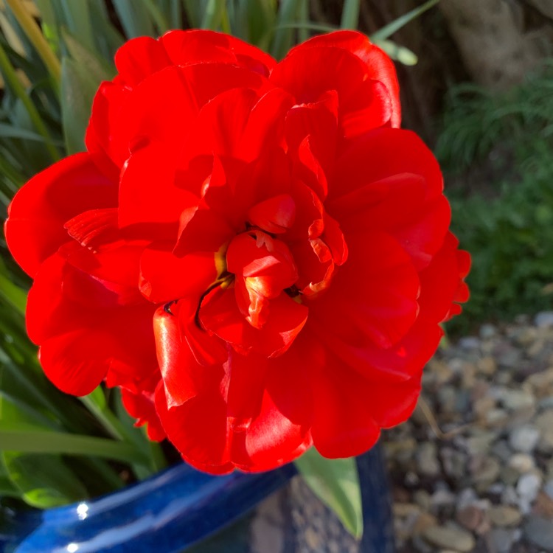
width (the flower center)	2 centimeters
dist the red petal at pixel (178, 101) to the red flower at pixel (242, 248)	4 centimeters
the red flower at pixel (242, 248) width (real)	11 centimeters
